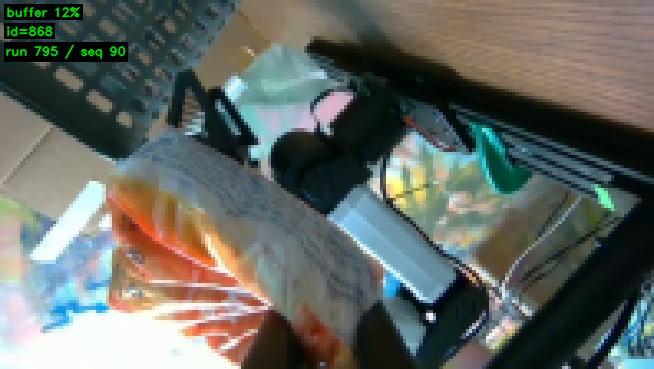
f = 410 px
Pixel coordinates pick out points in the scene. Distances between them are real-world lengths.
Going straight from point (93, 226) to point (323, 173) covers 80.8cm.
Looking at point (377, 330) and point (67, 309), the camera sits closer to point (377, 330).
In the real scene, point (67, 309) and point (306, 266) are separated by 116.6cm, point to point.
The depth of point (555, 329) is 19.9cm.
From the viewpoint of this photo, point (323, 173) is 38.2cm away.
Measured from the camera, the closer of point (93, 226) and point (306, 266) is point (306, 266).
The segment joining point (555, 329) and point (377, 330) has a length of 17.0cm.
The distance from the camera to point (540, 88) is 23.8cm.
